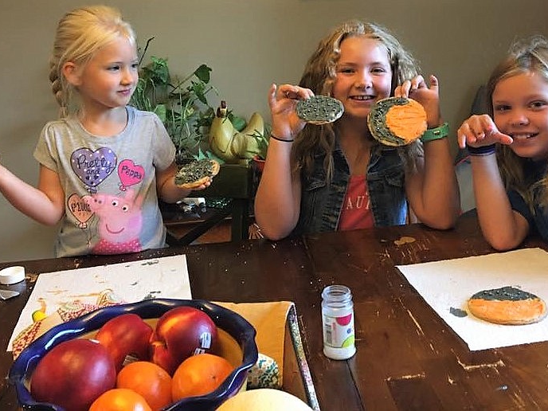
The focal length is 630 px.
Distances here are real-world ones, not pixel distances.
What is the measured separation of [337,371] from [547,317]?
382 mm

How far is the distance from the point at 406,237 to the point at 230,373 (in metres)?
0.88

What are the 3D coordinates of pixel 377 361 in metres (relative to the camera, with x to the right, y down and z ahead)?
(0.16, 0.24, 0.96)

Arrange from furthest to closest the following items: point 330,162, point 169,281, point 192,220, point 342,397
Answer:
point 192,220 > point 330,162 > point 169,281 > point 342,397

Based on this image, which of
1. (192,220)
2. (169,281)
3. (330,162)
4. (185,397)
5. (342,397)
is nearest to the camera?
(185,397)

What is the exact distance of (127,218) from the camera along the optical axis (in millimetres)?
1650

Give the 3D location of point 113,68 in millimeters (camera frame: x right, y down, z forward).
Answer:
(-392, -336, 1547)

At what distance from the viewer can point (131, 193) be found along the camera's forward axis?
5.46ft

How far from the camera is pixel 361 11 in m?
2.85

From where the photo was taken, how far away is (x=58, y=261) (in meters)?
1.52

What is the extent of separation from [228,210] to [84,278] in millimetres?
636

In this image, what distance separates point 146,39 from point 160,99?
10.6 inches

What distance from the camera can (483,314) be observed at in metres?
1.06

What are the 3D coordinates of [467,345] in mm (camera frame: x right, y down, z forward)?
(305, 220, 980)

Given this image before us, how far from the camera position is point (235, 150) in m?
2.77

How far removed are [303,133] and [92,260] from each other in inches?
25.5

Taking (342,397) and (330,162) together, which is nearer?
(342,397)

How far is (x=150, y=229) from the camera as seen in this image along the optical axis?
66.7 inches

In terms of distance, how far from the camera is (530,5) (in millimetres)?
2878

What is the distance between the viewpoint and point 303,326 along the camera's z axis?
1.08 m

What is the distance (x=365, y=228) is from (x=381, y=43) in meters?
0.49

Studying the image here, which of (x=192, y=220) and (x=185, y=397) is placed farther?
(x=192, y=220)

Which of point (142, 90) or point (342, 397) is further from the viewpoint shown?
point (142, 90)
